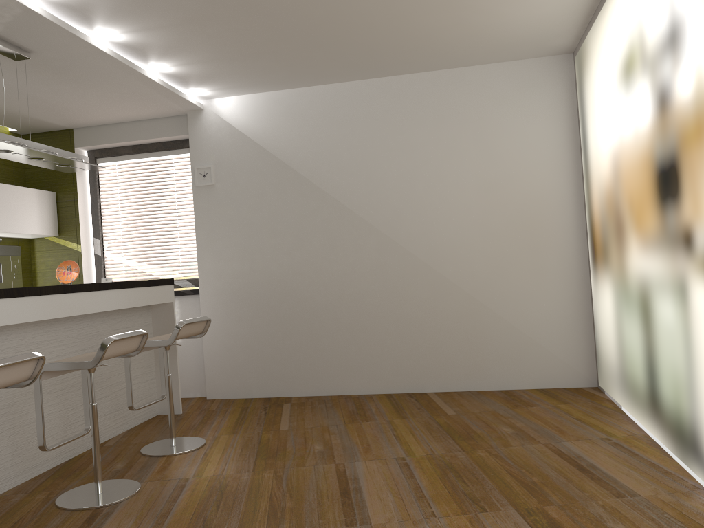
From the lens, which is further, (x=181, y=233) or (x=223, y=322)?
(x=181, y=233)

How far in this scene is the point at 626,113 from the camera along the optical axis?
3527 millimetres

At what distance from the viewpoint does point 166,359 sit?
13.4 ft

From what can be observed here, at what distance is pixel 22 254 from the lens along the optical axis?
5.94 m

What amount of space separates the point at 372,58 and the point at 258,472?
3195 millimetres

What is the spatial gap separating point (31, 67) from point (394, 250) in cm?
307

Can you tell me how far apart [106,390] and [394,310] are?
2383 millimetres

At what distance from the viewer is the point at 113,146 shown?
6036 mm

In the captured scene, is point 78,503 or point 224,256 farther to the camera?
point 224,256

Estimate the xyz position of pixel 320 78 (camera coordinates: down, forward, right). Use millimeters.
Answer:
(-1588, 5226, -268)

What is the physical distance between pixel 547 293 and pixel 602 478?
7.46 feet

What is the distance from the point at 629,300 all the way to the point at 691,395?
3.40ft

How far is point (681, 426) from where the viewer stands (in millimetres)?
2971

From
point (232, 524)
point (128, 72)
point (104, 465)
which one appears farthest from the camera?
point (128, 72)

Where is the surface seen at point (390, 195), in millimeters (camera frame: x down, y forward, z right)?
(-595, 5300, 332)

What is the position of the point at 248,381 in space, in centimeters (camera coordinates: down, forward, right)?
(107, 554, -94)

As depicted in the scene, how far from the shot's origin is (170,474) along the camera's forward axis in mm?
3507

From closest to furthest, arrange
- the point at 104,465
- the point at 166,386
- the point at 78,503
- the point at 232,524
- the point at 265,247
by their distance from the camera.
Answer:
the point at 232,524 → the point at 78,503 → the point at 104,465 → the point at 166,386 → the point at 265,247

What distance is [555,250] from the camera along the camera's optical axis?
16.6ft

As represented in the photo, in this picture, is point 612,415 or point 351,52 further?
point 351,52

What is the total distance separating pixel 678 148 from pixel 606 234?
61.0 inches

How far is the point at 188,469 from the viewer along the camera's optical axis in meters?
3.59

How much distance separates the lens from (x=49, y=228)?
19.2 feet
